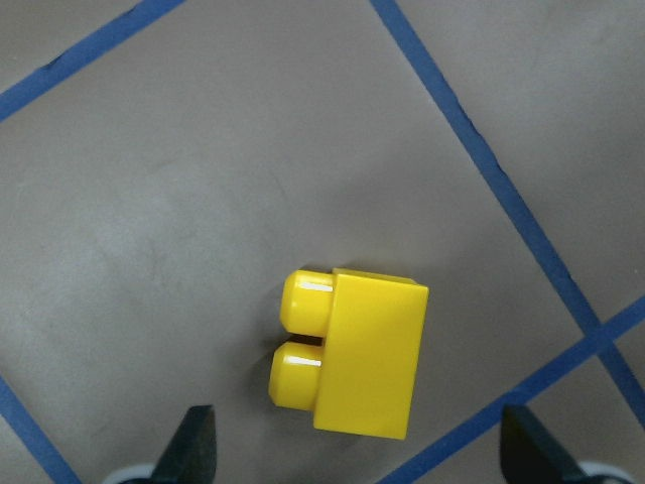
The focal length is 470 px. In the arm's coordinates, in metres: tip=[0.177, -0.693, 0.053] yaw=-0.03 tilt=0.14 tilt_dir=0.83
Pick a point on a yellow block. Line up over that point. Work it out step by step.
Yellow block: at (355, 380)
Spot straight below the gripper: (351, 389)
Error right in the picture ≈ 0.001 m
Error up in the picture ≈ 0.003 m
Picture right, in the arm's axes = (cos(yaw), sin(yaw)) = (cos(-0.03), sin(-0.03)) = (1.000, -0.030)
Picture up, in the arm's axes = (-sin(yaw), cos(yaw)) = (0.030, 1.000)
Move = error right × picture right + error up × picture up = 0.001 × (1.000, -0.030) + 0.003 × (0.030, 1.000) = (0.001, 0.003) m
New position = tip + move = (0.177, -0.693) + (0.001, 0.003) = (0.178, -0.690) m
Distance to move = √(0.001² + 0.003²) = 0.003 m
Lined up already (within 0.02 m)? 0.003 < 0.02, so yes
